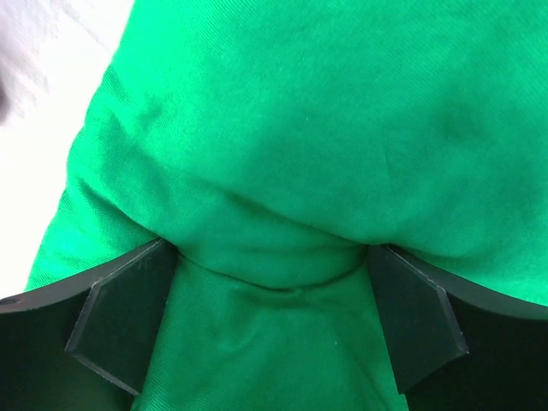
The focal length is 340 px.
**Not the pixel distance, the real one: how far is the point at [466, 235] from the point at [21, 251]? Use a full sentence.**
The point at [21, 251] lies at a distance from the point at [466, 235] of about 23.7 centimeters.

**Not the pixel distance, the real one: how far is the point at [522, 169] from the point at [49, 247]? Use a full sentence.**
The point at [49, 247] lies at a distance from the point at [522, 169] of about 17.6 centimeters.

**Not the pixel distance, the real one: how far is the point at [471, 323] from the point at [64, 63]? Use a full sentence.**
The point at [64, 63] lies at a distance from the point at [471, 323] of about 21.5 centimeters.

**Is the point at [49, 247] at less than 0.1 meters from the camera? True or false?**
false

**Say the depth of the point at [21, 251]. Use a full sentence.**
The point at [21, 251] has a depth from the camera of 20.1 centimeters.

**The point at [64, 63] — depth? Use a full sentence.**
Along the camera's viewing axis, the point at [64, 63] is 17.9 centimeters out.

